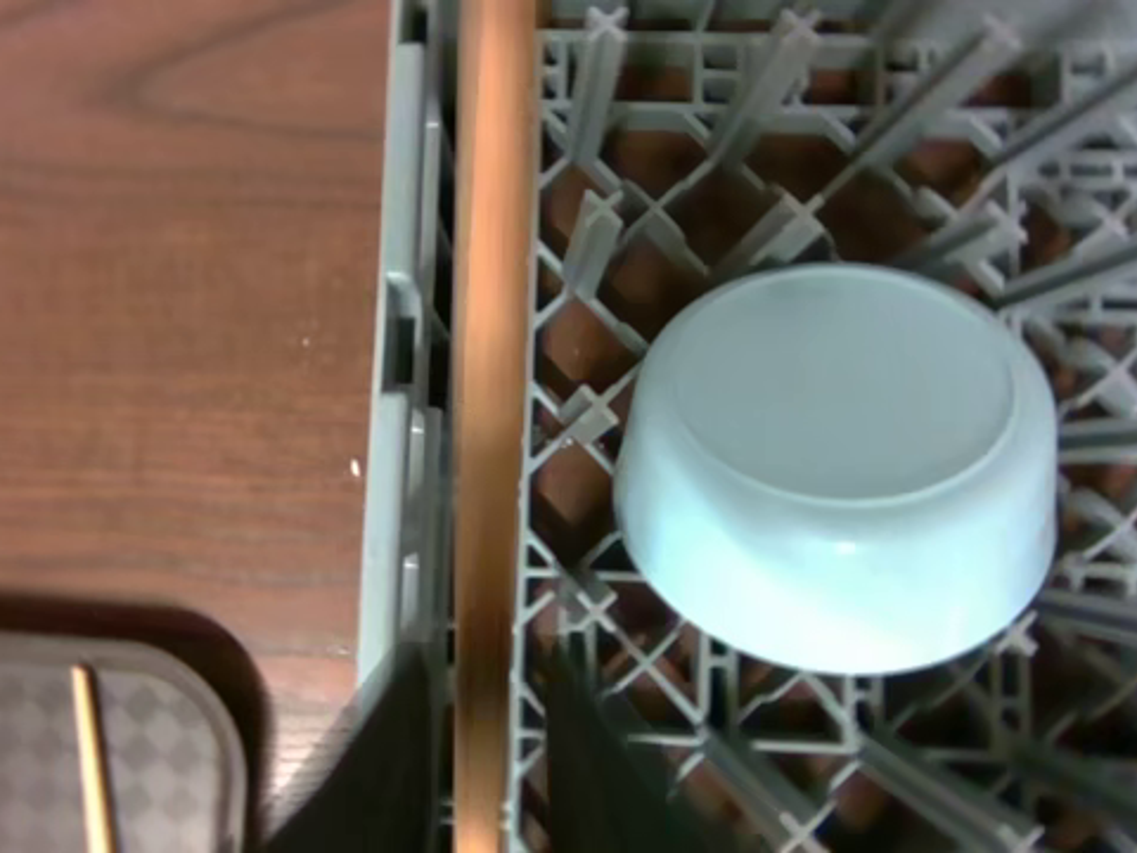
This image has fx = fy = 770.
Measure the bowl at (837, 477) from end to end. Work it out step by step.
True size ≈ 10.7 cm
Opposite edges: (834, 264), (834, 671)
Size in pixels = 671 - 264 = 407 px
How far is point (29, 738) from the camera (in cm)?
28.9
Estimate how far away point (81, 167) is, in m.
0.31
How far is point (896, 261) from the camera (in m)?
0.24
